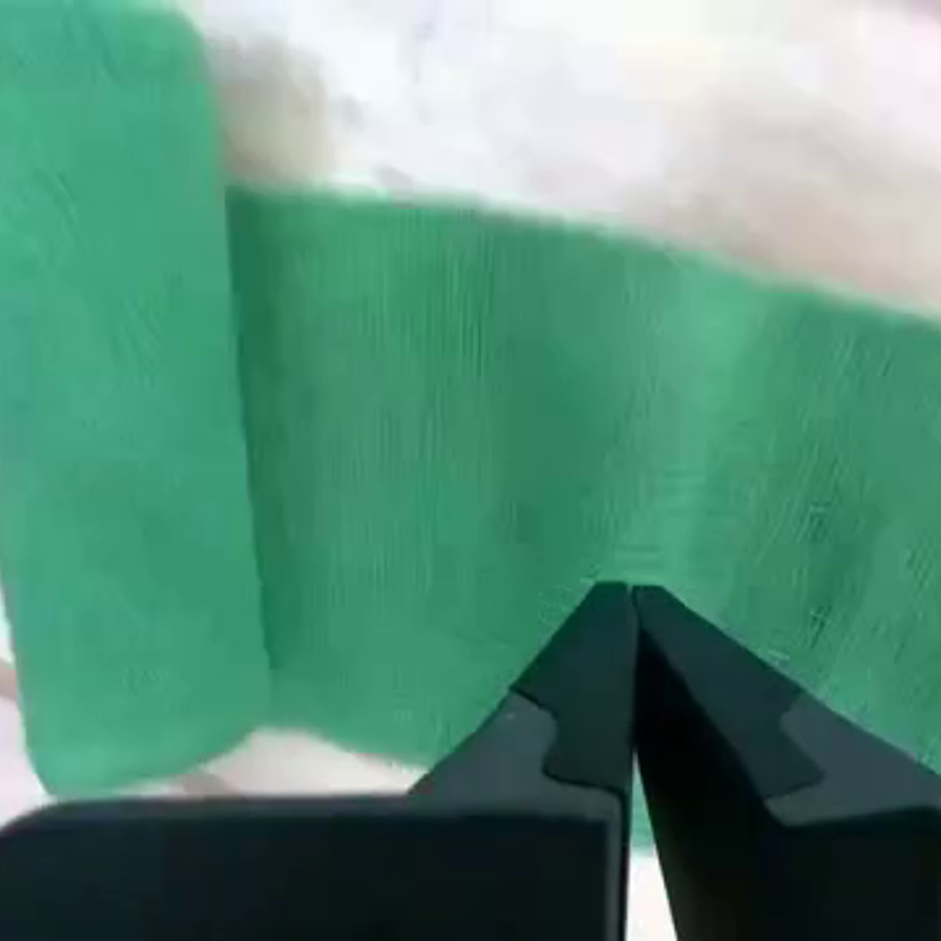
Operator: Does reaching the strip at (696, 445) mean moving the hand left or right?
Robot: right
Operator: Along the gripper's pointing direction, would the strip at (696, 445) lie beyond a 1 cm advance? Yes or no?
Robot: yes
